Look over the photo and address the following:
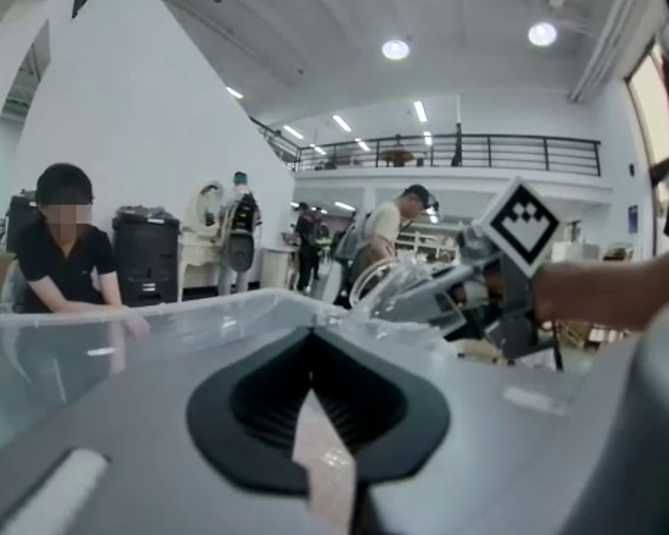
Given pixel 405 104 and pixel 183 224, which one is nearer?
pixel 183 224

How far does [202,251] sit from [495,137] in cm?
609.9

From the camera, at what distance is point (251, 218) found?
2.352 meters

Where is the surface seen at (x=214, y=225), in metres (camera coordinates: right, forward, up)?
(-1.642, 2.655, 0.531)

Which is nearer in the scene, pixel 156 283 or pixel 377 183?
pixel 156 283

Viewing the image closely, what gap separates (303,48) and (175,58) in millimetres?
4145

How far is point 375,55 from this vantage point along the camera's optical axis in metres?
3.927

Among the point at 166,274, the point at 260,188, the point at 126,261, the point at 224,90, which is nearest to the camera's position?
the point at 126,261

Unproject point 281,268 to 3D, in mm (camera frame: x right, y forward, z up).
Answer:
(-845, 3473, -36)

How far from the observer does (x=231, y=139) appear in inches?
100.06

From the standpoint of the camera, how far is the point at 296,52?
155.04 inches

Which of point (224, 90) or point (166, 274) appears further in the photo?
point (224, 90)

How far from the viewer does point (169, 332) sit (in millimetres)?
318

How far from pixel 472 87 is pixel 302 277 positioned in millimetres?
6106

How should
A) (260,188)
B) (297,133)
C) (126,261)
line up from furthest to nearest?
1. (297,133)
2. (260,188)
3. (126,261)

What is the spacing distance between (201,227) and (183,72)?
2049mm

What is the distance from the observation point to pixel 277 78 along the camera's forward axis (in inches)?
191.71

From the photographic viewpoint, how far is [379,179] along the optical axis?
4752mm

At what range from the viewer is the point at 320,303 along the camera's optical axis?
522mm

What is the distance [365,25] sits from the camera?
122.42 inches

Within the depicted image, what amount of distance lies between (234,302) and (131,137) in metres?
2.517

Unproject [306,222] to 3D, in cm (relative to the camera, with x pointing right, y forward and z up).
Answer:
(-46.6, 356.3, 74.5)

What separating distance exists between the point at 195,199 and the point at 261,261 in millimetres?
1541
